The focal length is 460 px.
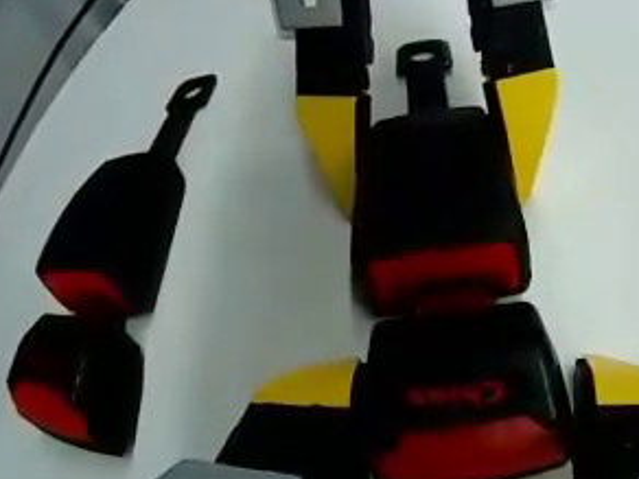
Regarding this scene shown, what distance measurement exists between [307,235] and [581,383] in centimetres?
11.1

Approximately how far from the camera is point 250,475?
0.233ft

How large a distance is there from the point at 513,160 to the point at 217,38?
0.778ft

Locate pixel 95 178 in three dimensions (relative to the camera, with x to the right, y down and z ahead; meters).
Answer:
(-0.106, -0.023, 0.197)

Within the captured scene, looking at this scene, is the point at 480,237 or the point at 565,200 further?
the point at 565,200

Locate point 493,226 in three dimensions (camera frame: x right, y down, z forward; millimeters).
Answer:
(47, -3, 120)

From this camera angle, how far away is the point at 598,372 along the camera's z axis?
9.0cm

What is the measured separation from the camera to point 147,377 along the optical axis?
162 millimetres

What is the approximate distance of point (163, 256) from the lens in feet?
0.613

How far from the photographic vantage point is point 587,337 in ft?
0.397

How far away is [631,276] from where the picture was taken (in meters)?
0.126

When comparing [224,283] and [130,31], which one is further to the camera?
[130,31]

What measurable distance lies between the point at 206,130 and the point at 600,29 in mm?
223

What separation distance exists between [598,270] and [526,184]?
0.042 metres

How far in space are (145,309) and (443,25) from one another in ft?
0.698

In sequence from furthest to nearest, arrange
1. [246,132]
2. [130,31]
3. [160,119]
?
[130,31] → [160,119] → [246,132]

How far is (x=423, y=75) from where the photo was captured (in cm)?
19.6

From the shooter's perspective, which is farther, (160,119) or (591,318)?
(160,119)

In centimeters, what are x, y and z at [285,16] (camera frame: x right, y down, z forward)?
(-1.4, -7.1, 13.9)

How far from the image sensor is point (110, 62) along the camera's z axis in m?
0.342

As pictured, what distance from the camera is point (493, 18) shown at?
12.8 centimetres

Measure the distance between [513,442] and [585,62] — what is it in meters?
0.187

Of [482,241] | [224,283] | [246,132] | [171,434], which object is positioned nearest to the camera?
[482,241]
